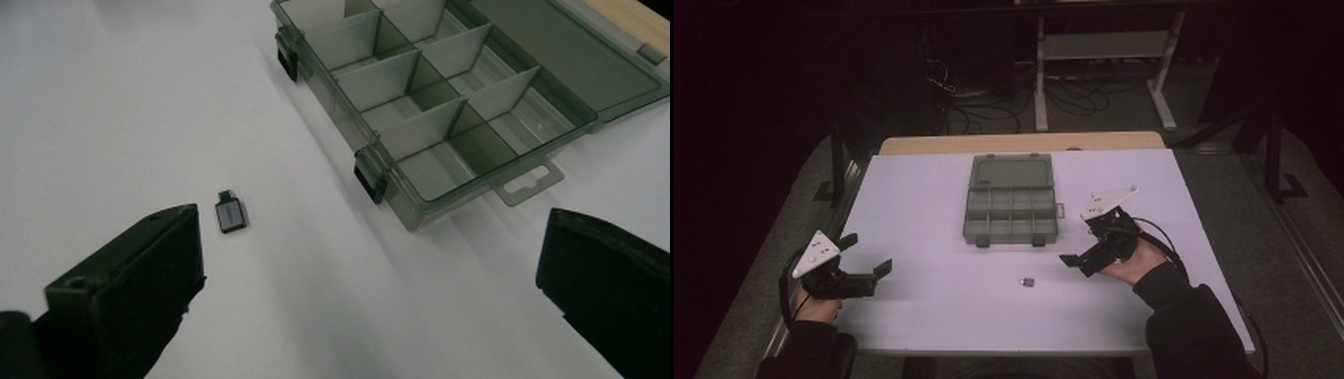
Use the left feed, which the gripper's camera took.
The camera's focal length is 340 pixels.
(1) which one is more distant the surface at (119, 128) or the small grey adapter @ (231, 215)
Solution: The more distant is the surface at (119, 128).
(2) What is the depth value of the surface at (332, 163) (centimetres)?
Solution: Its depth is about 22.9 cm.
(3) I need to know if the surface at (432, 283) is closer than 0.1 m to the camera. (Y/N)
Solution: N
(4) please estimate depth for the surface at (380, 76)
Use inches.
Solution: It's roughly 9.0 in from the lens.
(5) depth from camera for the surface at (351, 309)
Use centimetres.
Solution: The camera is 18.4 cm from the surface at (351, 309).
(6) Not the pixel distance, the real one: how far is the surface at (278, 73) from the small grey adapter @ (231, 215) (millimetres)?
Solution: Close to 128 mm.
